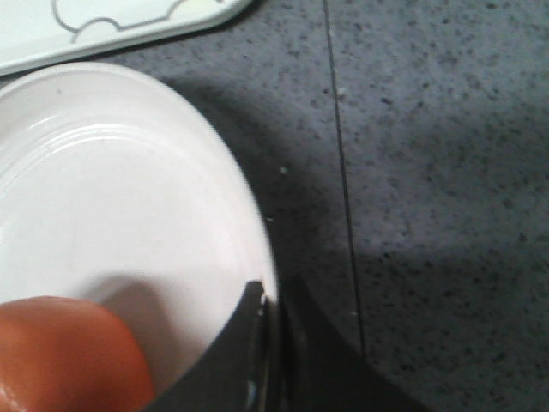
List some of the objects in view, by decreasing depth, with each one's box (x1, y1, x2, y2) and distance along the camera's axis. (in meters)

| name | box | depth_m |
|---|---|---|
| white tray | [0, 0, 252, 76] | 0.232 |
| white plate | [0, 64, 276, 391] | 0.168 |
| orange-red tomato | [0, 297, 154, 412] | 0.116 |

